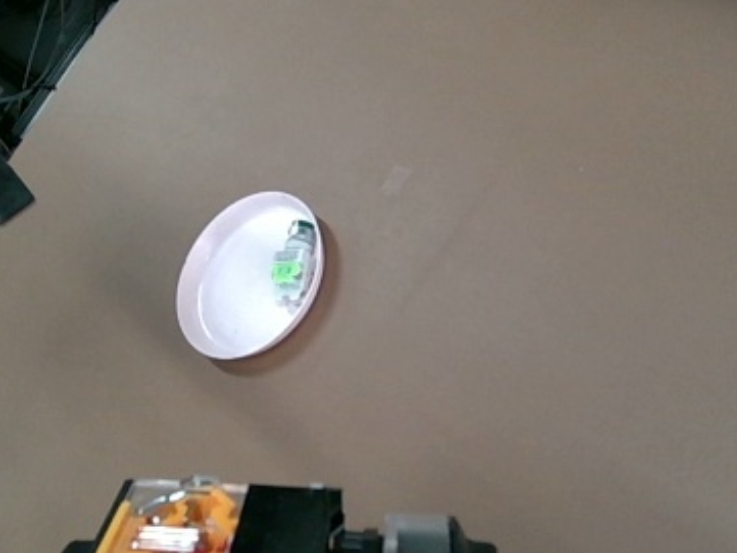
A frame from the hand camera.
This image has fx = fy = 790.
**Point <288, 160> is it farther from camera than point <66, 156>?
A: No
B: Yes**
A: No

**what is distance between point <337, 164> and point <156, 249>
A: 0.480 m
B: 0.254 m
C: 0.910 m**
B: 0.254 m

**From this vantage point, how far off is point <152, 229>?
A: 0.185 m
B: 0.548 m
C: 0.318 m
D: 0.942 m**
D: 0.942 m

**Point <243, 331> is how far from the camera?
A: 1.689 m
B: 0.783 m**
B: 0.783 m

**What is the depth value of point <156, 249>?
A: 0.923 m
B: 0.559 m
C: 2.517 m
D: 1.525 m**
A: 0.923 m

**Given point <337, 164> and point <66, 219>, return the one farther from the camera.
A: point <337, 164>
B: point <66, 219>**
B: point <66, 219>

**Roughly how far is point <66, 156> from point <243, 331> in the actual scene?
A: 0.505 m
B: 0.257 m**
A: 0.505 m

